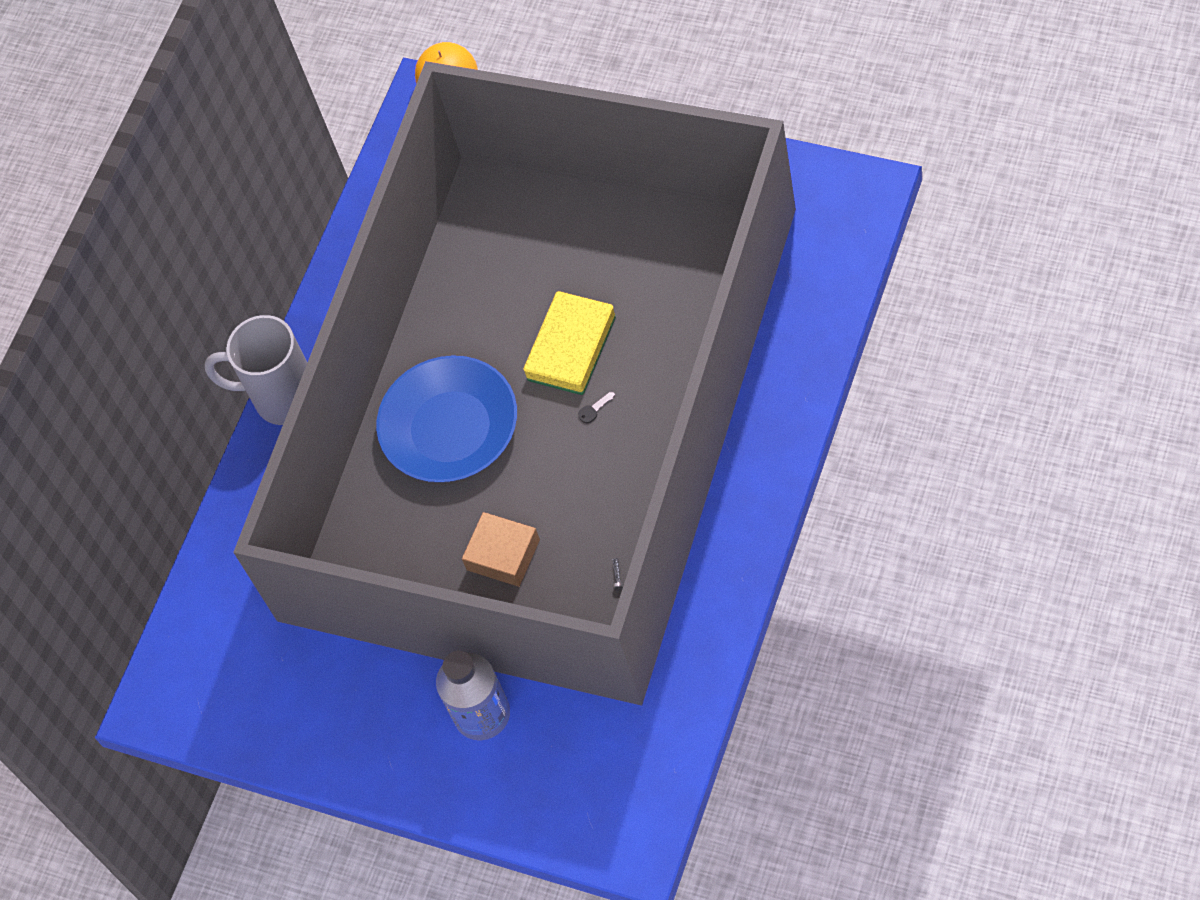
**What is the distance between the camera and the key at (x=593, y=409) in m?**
About 2.74 metres.

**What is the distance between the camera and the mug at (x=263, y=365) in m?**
About 2.80 metres.

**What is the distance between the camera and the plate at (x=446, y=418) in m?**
About 2.76 metres.

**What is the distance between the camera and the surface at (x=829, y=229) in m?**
About 2.80 metres.

